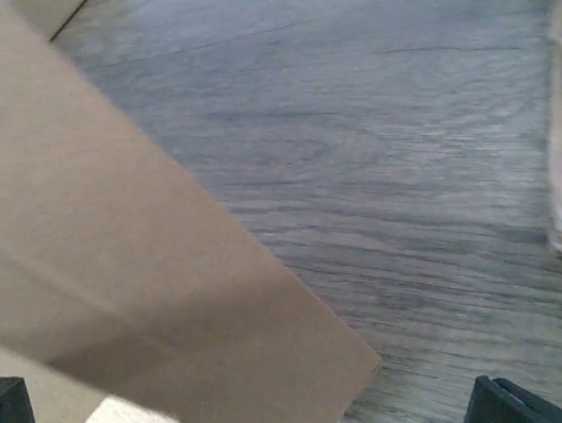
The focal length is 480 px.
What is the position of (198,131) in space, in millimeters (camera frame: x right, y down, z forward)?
(-58, -55, 333)

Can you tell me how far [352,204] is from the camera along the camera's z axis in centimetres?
25.4

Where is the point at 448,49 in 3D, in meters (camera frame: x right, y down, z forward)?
(0.091, -0.089, 0.274)

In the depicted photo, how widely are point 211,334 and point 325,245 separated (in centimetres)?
13.6

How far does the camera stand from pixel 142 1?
459mm

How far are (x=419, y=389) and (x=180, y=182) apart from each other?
147 mm

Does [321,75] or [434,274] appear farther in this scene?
[321,75]

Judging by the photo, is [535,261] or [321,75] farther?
[321,75]

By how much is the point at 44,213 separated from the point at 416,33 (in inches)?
10.23

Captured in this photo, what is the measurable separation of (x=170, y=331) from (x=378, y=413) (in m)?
0.125

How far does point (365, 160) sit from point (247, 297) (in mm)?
157

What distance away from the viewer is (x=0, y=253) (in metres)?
0.082

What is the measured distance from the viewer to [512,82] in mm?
248

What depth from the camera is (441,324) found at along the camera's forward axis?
20.7cm

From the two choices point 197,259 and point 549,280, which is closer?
point 197,259

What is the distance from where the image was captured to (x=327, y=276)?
0.240 metres

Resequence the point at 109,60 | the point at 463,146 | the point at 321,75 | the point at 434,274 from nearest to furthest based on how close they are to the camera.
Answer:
the point at 434,274
the point at 463,146
the point at 321,75
the point at 109,60

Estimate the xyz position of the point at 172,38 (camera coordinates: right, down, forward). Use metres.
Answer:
(-0.093, -0.146, 0.404)

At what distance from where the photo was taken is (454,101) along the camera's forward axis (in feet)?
0.841

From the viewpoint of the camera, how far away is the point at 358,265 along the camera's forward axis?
236mm

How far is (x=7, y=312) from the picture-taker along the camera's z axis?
85 millimetres

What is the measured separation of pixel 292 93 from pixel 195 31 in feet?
0.444

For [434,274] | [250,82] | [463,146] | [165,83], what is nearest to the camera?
[434,274]
